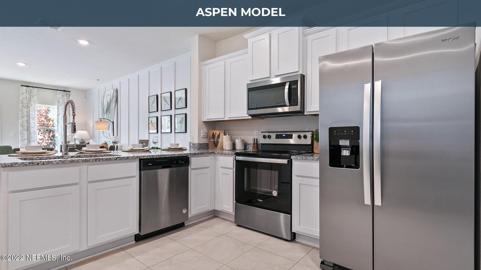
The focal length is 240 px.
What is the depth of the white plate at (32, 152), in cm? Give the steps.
Opposite edges: (15, 152), (49, 151)
True size ≈ 29.7 cm
Size in the image = √((49 - 15)² + (152 - 151)²) = 34 px
Distance from the camera = focal length × true size / size in the image = 240 × 29.7 / 34 = 209.6 cm
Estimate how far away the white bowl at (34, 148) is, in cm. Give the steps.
Opposite edges: (24, 148), (42, 147)
True size ≈ 16.0 cm
Size in the image = √((42 - 24)² + (148 - 147)²) = 18 px
Distance from the camera = focal length × true size / size in the image = 240 × 16.0 / 18 = 213.3 cm
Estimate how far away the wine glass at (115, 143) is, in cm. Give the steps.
Opposite edges: (115, 135), (115, 150)
True size ≈ 17.3 cm
Size in the image = 150 - 135 = 15 px
Distance from the camera = focal length × true size / size in the image = 240 × 17.3 / 15 = 276.8 cm
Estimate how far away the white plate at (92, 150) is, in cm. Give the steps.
Opposite edges: (80, 150), (108, 150)
True size ≈ 28.7 cm
Size in the image = 108 - 80 = 28 px
Distance from the camera = focal length × true size / size in the image = 240 × 28.7 / 28 = 246.0 cm
